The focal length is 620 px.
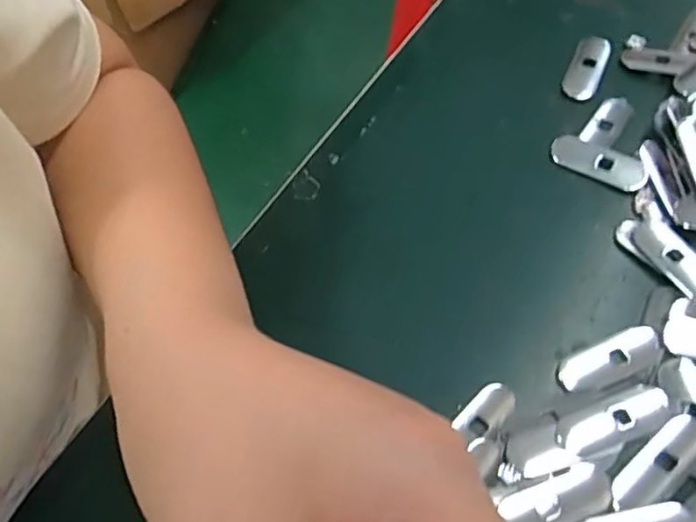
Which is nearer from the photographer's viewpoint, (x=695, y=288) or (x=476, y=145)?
(x=695, y=288)

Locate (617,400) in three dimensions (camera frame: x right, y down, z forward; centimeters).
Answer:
(12.0, 6.2, 27.6)

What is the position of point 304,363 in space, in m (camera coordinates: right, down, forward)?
(-0.010, 0.024, 0.148)

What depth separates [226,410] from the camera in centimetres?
14.0

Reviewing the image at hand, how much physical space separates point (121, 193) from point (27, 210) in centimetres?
3.2

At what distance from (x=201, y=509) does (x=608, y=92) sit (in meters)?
0.331

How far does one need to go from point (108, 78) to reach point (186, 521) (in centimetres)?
22.3

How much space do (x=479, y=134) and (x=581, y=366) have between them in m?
0.145

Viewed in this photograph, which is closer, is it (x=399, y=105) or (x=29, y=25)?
(x=29, y=25)

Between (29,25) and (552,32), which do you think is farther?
(552,32)

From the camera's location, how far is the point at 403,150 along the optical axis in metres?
0.362

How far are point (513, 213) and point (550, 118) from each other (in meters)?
0.069

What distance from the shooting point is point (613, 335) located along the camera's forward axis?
0.965 ft

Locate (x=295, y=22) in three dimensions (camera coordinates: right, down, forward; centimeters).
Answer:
(-12.4, -56.9, 148.0)

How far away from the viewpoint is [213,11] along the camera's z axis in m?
1.447

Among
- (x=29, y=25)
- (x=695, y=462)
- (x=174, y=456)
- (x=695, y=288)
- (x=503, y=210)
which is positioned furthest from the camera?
(x=503, y=210)

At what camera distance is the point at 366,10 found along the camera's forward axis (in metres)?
1.457

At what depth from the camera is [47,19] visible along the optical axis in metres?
0.213

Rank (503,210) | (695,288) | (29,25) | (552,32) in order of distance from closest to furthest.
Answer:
(29,25) → (695,288) → (503,210) → (552,32)

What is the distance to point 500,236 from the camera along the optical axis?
33.2 cm

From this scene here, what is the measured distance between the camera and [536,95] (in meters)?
0.367

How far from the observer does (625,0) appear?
398 mm

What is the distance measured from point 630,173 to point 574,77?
0.073m
